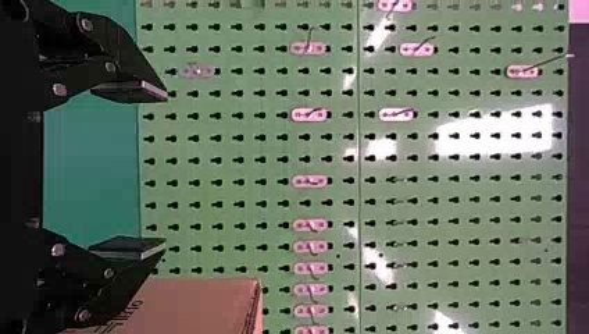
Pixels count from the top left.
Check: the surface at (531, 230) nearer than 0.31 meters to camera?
No
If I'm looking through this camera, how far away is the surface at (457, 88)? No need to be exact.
Around 0.70 meters
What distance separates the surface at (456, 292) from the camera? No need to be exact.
Around 0.72 meters
